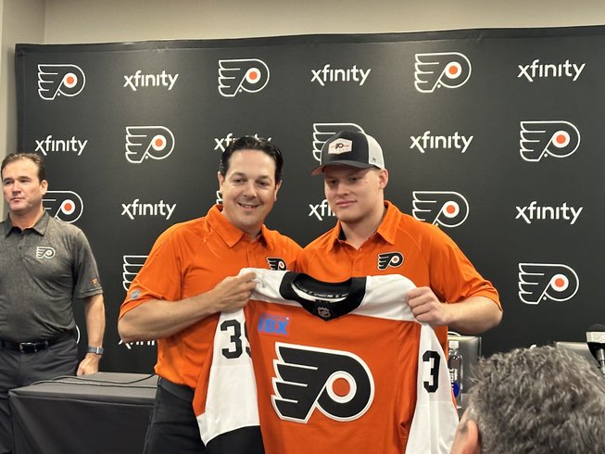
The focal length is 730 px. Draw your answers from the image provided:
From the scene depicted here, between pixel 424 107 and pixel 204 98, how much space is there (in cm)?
147

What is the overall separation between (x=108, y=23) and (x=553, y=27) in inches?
123

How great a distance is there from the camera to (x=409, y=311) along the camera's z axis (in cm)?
217

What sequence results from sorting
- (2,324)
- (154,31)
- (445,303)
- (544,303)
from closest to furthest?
1. (445,303)
2. (2,324)
3. (544,303)
4. (154,31)

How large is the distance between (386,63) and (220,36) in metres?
1.30

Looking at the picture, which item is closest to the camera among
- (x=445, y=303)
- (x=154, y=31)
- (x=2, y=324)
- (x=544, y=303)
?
(x=445, y=303)

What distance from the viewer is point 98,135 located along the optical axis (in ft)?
16.6

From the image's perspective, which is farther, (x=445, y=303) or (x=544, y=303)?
(x=544, y=303)

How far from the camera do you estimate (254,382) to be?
227 centimetres

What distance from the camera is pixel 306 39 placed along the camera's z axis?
4.80 metres

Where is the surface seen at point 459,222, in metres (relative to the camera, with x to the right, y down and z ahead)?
(0.97, -0.03, 4.58)

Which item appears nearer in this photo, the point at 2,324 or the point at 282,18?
the point at 2,324

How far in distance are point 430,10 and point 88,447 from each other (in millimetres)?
3558

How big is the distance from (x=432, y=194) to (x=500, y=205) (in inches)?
16.6

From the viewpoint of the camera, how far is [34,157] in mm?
4064

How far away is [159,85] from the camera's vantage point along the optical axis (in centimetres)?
500

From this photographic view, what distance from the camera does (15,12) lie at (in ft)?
17.0

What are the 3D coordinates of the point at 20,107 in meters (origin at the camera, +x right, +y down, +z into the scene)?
(-1.96, -0.84, 5.08)

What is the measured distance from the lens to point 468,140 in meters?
4.60

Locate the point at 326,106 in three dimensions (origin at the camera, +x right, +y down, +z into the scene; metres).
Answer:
(0.16, -0.78, 4.77)

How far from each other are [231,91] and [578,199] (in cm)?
231

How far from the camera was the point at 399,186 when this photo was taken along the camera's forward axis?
15.3 feet

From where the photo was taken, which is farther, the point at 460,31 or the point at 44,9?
the point at 44,9
